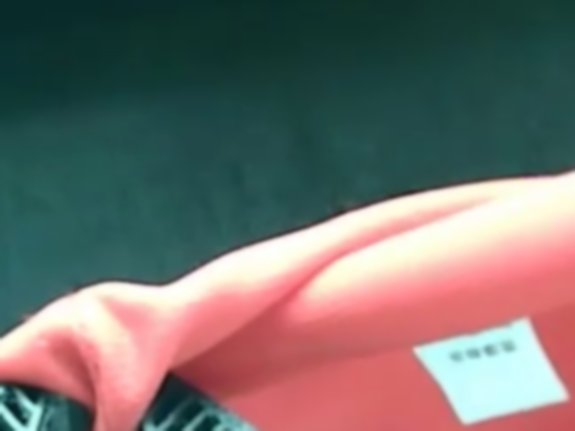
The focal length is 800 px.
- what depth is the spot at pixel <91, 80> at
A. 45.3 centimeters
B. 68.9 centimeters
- A.
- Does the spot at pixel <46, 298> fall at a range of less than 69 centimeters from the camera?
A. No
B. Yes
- B.
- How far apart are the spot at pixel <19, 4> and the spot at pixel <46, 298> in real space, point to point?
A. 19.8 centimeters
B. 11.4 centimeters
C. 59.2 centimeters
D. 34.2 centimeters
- A.
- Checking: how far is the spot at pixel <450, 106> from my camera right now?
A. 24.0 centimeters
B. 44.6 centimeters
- B.
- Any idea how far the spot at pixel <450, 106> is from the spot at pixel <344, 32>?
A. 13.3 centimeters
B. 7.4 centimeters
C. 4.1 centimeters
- B.
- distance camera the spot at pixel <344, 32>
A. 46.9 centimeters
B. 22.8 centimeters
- A.
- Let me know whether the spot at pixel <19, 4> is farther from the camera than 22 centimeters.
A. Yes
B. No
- A.
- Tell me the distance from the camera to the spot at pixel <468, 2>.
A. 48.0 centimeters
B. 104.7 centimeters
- A.
